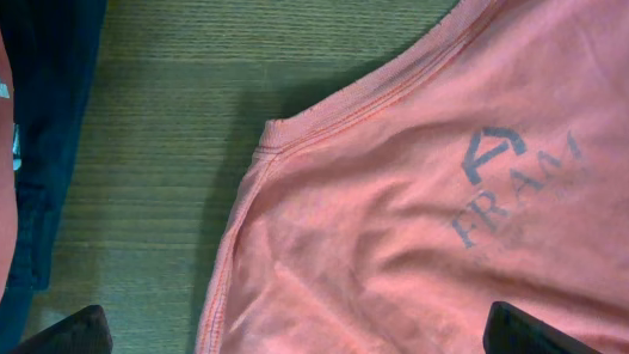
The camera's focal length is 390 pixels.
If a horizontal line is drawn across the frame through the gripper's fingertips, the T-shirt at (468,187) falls above it.
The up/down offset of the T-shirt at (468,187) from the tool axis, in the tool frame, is 3 cm down.
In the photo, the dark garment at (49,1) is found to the left of the gripper.
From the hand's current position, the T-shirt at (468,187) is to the right.
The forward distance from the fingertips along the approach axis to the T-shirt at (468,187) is 14 cm.
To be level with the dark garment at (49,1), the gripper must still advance 12 cm.
